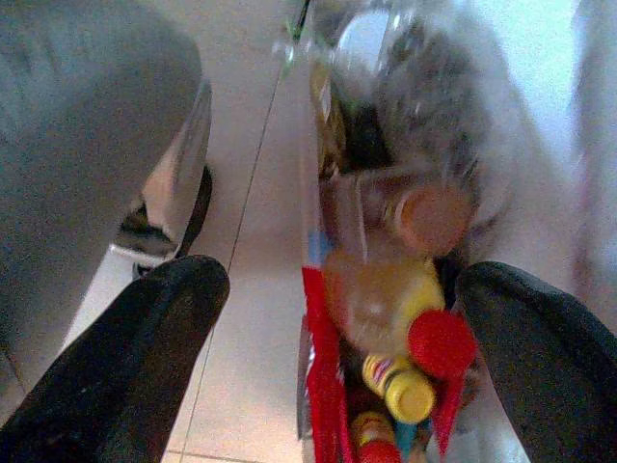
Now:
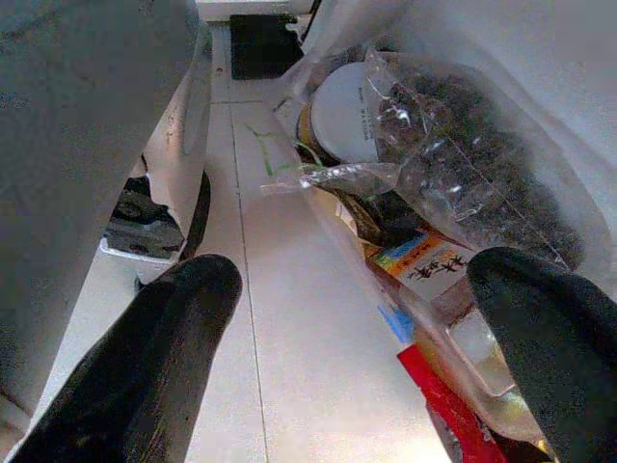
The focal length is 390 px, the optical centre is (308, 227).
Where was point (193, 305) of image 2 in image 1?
on the gripper
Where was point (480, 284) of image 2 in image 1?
on the gripper
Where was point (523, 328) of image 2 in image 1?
on the gripper
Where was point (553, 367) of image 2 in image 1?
on the gripper
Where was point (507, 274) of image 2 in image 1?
on the gripper
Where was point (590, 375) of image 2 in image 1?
on the gripper
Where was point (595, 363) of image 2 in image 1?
on the gripper
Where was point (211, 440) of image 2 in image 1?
hidden
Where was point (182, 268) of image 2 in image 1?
on the gripper
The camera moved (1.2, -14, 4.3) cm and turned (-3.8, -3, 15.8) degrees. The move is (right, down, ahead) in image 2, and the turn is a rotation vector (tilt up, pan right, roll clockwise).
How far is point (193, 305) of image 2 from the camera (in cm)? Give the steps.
Same point in image 1: it moves with the camera, so can't triangulate
Estimated depth ≈ 7.4 cm
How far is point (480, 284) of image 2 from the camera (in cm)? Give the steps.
Same point in image 1: it moves with the camera, so can't triangulate
Estimated depth ≈ 10.0 cm
